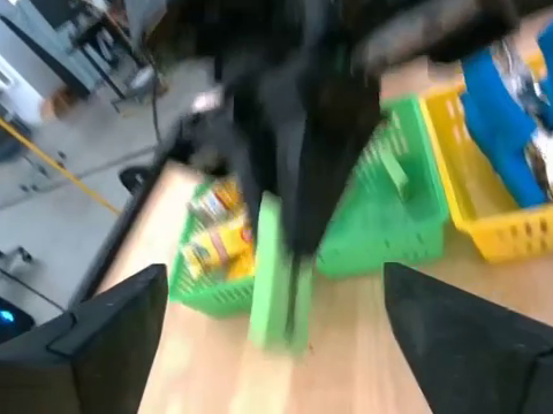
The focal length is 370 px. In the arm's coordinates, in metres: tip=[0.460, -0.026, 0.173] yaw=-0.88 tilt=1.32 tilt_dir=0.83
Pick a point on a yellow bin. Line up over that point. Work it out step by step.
Yellow bin: at (514, 234)
Where the gripper would land: below the picture
Gap right in the picture ≈ 0.104 m
Gap up in the picture ≈ 0.089 m
Picture right, in the arm's axes = (cos(yaw), sin(yaw)) = (cos(-0.88), sin(-0.88)) = (0.637, -0.771)
Picture up, in the arm's axes = (-sin(yaw), cos(yaw)) = (0.771, 0.637)
Move = gap right × picture right + gap up × picture up = 0.104 × (0.637, -0.771) + 0.089 × (0.771, 0.637) = (0.135, -0.023) m
Target = tip + move = (0.460, -0.026) + (0.135, -0.023) = (0.595, -0.049) m
Length of the move = √(0.135² + (-0.023)²) = 0.137 m
Already lined up (within 0.02 m)? 0.137 ≥ 0.02, so no
